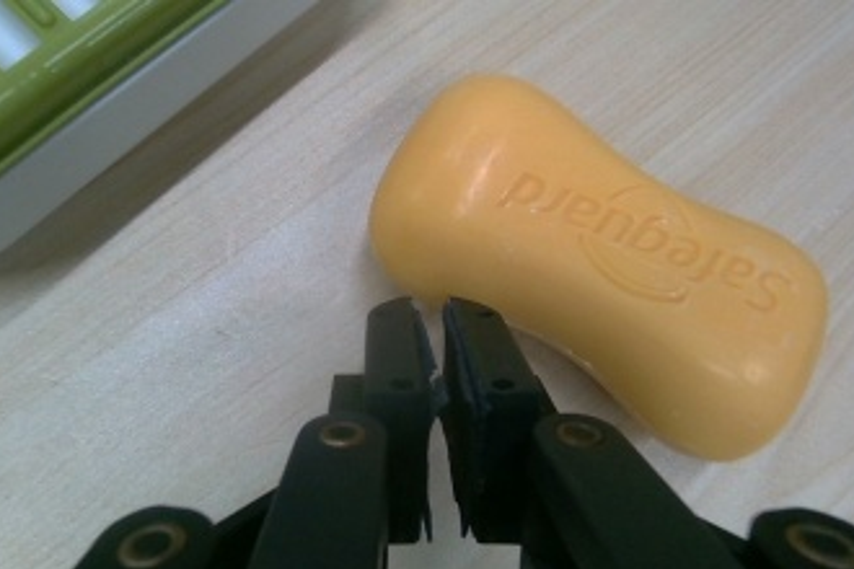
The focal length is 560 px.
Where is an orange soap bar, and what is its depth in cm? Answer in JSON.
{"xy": [526, 226], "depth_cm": 10.2}
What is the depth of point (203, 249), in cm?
12.1
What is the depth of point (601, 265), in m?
0.101
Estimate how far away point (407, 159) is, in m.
0.093
